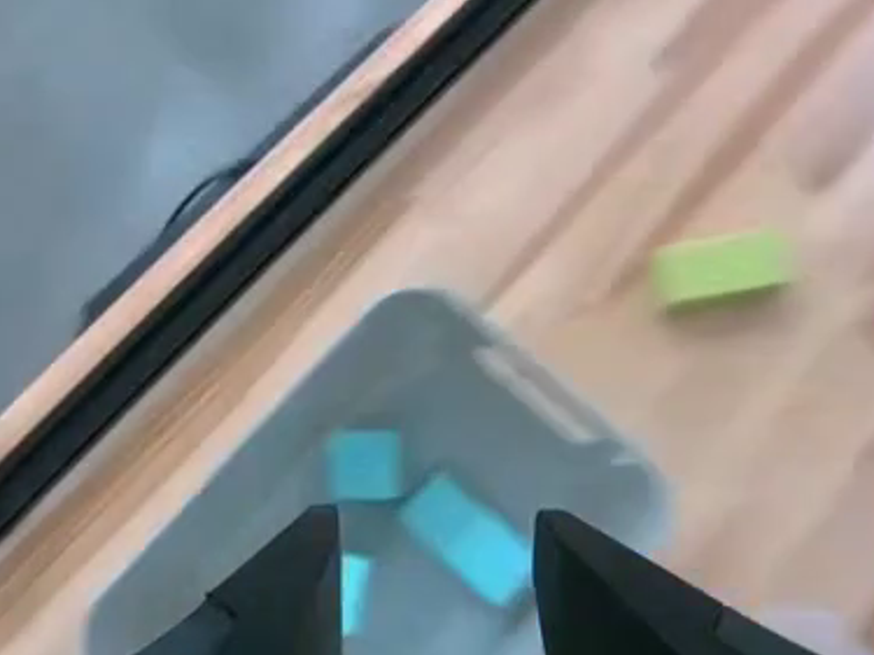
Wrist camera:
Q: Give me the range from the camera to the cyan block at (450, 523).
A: roughly 0.339 metres
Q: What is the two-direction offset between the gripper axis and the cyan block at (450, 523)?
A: right: 0.015 metres, down: 0.105 metres
